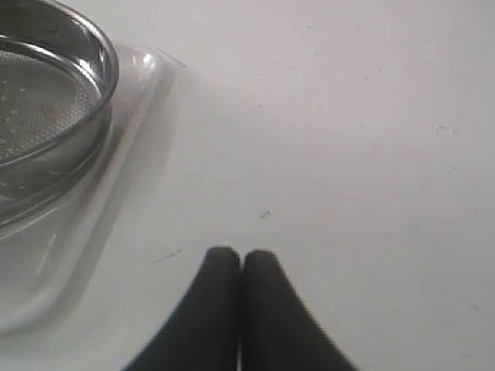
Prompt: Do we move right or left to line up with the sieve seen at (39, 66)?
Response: left

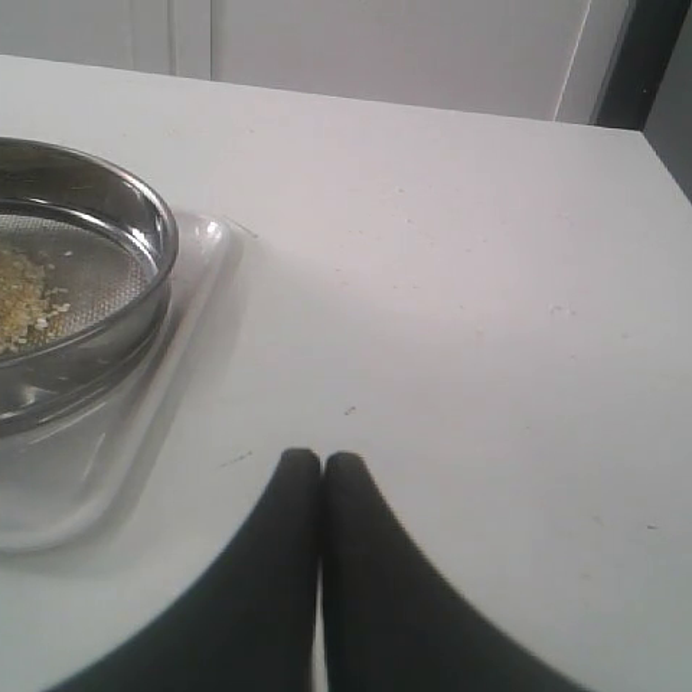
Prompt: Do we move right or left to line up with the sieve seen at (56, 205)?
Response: left

